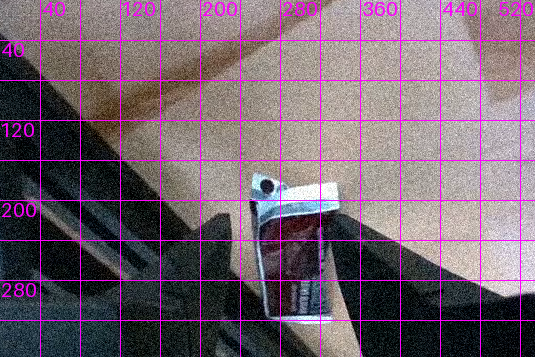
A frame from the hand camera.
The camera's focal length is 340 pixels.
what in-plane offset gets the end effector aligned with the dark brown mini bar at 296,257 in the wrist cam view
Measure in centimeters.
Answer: right by 0.5 centimetres / down by 1.4 centimetres
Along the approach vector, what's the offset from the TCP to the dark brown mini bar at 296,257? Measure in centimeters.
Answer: 0.5 centimetres
